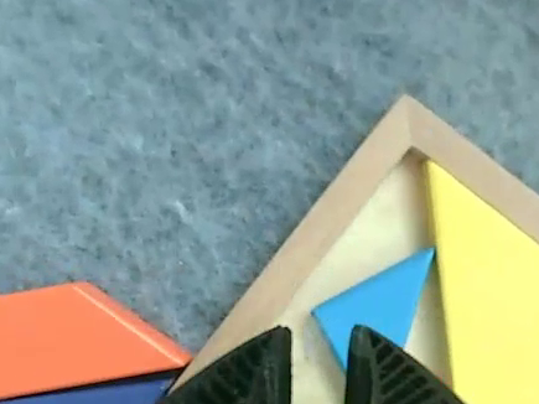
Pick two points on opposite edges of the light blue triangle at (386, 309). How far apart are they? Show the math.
Physical span ≈ 1.9 cm
Opposite edges: (370, 278), (405, 345)
Span in pixels = sqrt((405 - 370)^2 + (345 - 278)^2) = 76 px
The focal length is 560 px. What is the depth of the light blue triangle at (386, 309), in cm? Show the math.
Depth = focal length * physical span / span in pixels = 560 * 1.9 / 76 = 14.0 cm
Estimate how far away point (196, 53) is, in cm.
14.7
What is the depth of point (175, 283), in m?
0.147
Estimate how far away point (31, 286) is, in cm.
14.6
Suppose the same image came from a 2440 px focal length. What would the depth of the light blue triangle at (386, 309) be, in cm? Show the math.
Depth = focal length * physical span / span in pixels = 2440 * 1.9 / 76 = 61.0 cm
